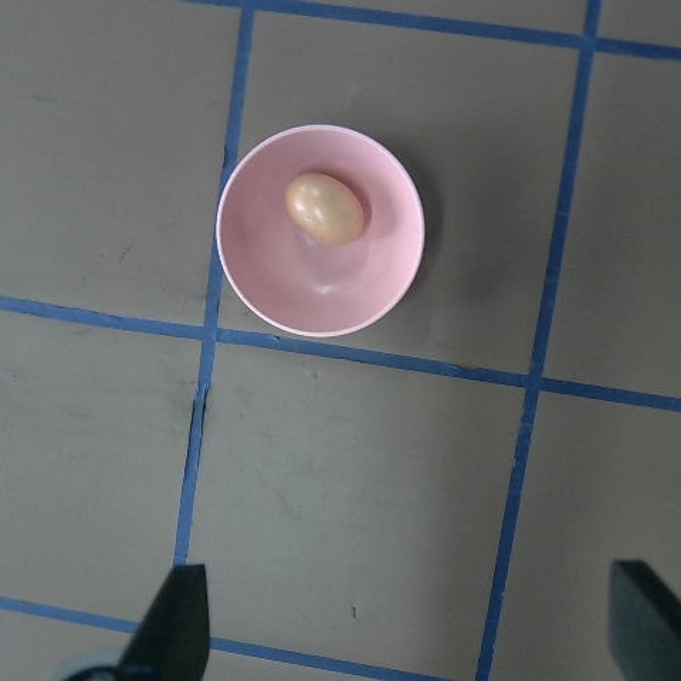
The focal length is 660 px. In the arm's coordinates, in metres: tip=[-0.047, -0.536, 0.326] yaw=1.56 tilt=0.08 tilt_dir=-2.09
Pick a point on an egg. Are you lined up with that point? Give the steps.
Egg: at (322, 205)
Going straight down, the gripper lands at: (402, 392)
Offset right in the picture ≈ -0.053 m
Offset up in the picture ≈ 0.132 m
Picture right, in the arm's axes = (cos(yaw), sin(yaw)) = (cos(1.56), sin(1.56)) = (0.011, 1.000)
Picture up, in the arm's axes = (-sin(yaw), cos(yaw)) = (-1.000, 0.011)
Move = offset right · picture right + offset up · picture up = -0.053 · (0.011, 1.000) + 0.132 · (-1.000, 0.011) = (-0.133, -0.052) m
Target = tip + move = (-0.047, -0.536) + (-0.133, -0.052) = (-0.180, -0.588) m
Length of the move = √((-0.133)² + (-0.052)²) = 0.143 m
Lined up (within 0.02 m)? 0.143 ≥ 0.02, so no
